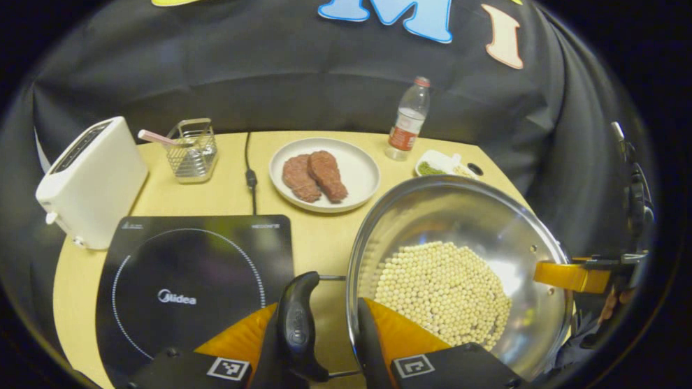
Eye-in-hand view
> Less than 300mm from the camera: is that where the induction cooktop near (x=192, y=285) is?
Yes.
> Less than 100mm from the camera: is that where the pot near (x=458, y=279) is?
No.
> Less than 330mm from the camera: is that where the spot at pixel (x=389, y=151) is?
No.
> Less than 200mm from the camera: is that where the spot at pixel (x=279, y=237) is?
No.
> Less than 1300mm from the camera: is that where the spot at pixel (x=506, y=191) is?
Yes.
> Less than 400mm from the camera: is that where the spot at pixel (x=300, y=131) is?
No.
